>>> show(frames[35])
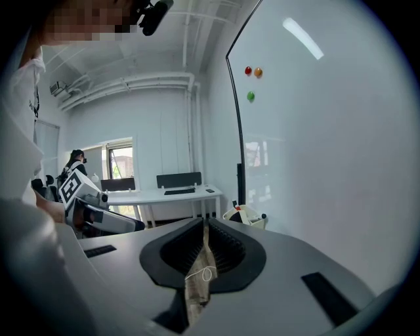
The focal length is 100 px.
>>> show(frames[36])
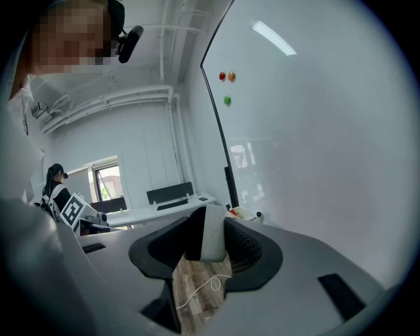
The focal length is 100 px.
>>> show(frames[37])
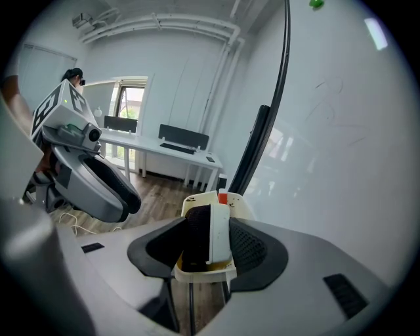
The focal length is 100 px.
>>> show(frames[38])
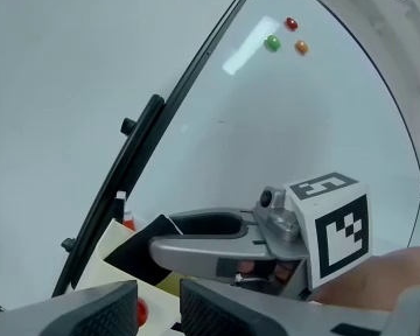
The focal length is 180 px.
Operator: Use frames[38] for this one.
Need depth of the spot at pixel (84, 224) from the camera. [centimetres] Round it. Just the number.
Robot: 20
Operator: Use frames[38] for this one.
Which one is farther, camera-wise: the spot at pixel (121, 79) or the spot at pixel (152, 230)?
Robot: spot at pixel (121, 79)
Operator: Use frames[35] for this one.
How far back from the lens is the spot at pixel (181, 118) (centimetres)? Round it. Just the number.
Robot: 183
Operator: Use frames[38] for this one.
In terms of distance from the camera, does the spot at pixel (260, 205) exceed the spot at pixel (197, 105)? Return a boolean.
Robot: False
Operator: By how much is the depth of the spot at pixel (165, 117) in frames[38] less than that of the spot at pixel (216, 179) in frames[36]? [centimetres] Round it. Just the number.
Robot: 115
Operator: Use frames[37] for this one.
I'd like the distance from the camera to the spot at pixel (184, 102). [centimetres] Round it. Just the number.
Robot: 142
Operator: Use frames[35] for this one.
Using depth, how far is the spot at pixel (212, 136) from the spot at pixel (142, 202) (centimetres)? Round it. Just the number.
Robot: 163
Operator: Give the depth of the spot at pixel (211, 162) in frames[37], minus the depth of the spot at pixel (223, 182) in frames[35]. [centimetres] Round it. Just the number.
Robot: -34
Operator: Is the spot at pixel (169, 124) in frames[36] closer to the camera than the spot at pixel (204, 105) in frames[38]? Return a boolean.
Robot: False
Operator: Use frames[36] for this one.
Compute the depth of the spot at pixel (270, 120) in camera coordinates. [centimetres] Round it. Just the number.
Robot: 19
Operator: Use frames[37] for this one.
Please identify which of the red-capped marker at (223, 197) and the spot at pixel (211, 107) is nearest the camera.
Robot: red-capped marker at (223, 197)
